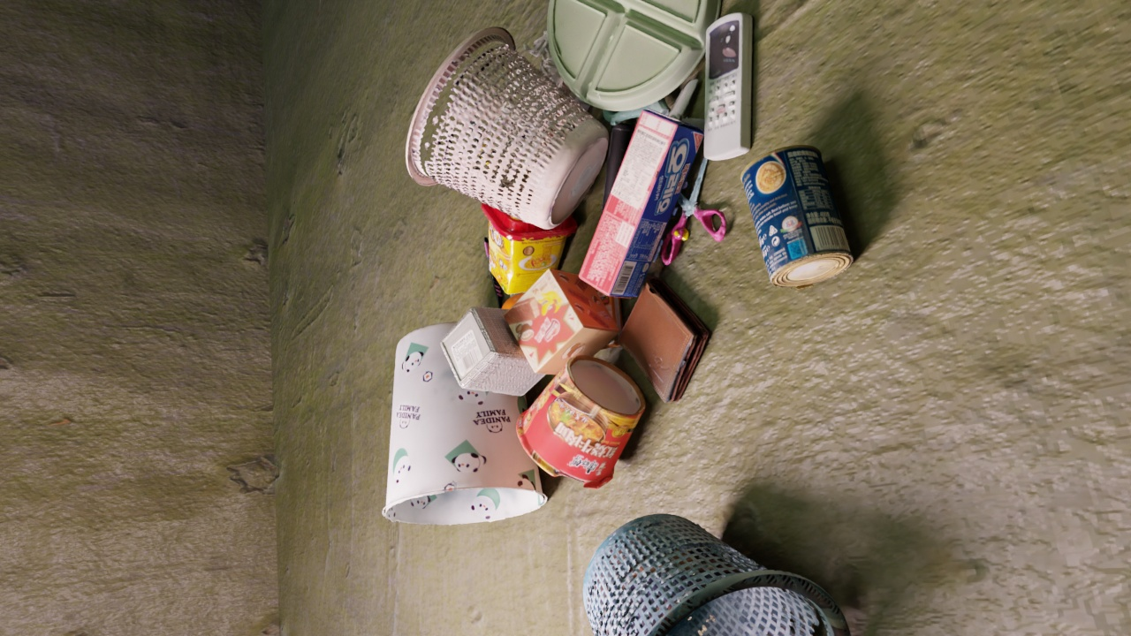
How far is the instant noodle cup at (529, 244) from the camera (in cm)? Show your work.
Edge pixels: (487, 228), (577, 228)
Real size across the line of sight ≈ 12.7 cm
Size in pixels = 577 − 487 = 90 px
Focal length ≈ 810 px
Distance from the camera = focal length × real size ÷ size in pixels = 810 × 12.7 ÷ 90 = 114.3 cm
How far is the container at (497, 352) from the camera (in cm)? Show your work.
Edge pixels: (470, 309), (521, 396)
Real size across the line of sight ≈ 13.0 cm
Size in pixels = √((521 − 470)² + (396 − 309)²) = 101 px
Distance from the camera = focal length × real size ÷ size in pixels = 810 × 13.0 ÷ 101 = 104.3 cm
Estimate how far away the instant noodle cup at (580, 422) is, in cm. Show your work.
Edge pixels: (607, 362), (552, 475)
Real size across the line of sight ≈ 15.3 cm
Size in pixels = √((607 − 552)² + (475 − 362)²) = 126 px
Distance from the camera = focal length × real size ÷ size in pixels = 810 × 15.3 ÷ 126 = 98.4 cm
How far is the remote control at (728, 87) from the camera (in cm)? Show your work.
Edge pixels: (728, 14), (726, 160)
Real size across the line of sight ≈ 15.5 cm
Size in pixels = √((728 − 726)² + (160 − 14)²) = 146 px
Distance from the camera = focal length × real size ÷ size in pixels = 810 × 15.5 ÷ 146 = 86.0 cm
